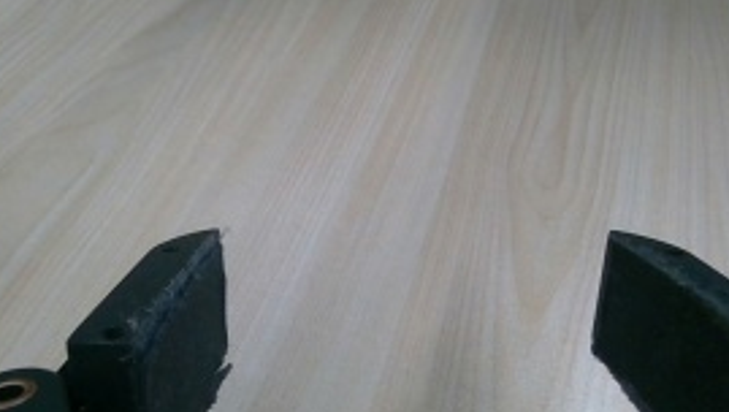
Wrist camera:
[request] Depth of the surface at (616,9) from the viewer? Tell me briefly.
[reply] Roughly 280 millimeters from the viewpoint.
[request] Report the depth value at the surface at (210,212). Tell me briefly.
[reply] Roughly 198 millimeters.
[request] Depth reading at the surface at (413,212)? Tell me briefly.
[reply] 198 millimeters, roughly.
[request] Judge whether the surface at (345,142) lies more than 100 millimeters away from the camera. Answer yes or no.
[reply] Yes.
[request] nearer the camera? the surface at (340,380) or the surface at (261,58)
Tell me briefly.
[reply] Should be the surface at (340,380).
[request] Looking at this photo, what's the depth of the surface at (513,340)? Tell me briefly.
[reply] Approximately 167 millimeters.
